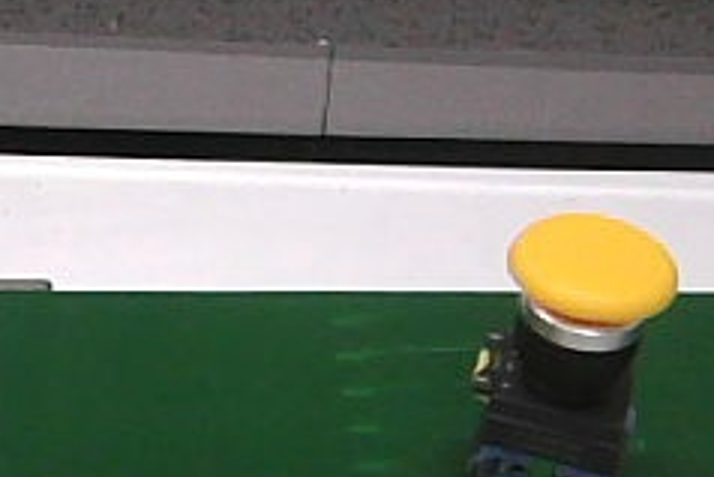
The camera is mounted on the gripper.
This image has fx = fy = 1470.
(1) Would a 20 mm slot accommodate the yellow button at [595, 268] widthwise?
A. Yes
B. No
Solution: B. No
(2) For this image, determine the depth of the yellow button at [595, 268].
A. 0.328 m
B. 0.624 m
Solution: A. 0.328 m
